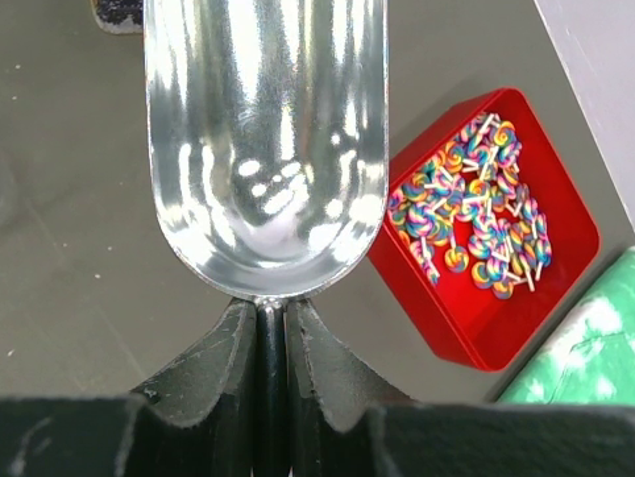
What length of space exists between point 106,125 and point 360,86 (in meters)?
0.282

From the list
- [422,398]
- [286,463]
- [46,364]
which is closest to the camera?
[286,463]

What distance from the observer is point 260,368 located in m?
0.115

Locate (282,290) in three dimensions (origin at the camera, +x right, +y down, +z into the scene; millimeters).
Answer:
(-9, 13, 125)

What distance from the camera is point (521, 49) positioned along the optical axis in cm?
53.7

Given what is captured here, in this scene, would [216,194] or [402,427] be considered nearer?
[402,427]

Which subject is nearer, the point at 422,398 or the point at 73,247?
the point at 73,247

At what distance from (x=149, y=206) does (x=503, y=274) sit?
1.079ft

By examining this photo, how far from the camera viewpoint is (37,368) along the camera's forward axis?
0.330m

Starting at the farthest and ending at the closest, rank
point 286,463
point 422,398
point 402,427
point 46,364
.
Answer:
point 422,398
point 46,364
point 286,463
point 402,427

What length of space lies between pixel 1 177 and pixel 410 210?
1.013 ft

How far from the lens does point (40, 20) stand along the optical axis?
33.4 centimetres

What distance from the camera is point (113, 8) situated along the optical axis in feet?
1.045

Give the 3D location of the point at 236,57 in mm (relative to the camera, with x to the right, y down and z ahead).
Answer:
(-19, -42, 117)

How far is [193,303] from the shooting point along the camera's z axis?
0.378m

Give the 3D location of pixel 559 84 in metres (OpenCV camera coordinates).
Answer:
(0.258, -0.164, 0.562)

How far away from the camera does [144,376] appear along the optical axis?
361mm

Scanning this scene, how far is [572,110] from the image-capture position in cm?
57.0

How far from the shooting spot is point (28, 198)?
32.9 cm

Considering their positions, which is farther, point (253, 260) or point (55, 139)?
point (55, 139)

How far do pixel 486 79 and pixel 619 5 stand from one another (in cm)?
13.3

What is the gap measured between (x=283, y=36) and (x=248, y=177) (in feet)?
0.109
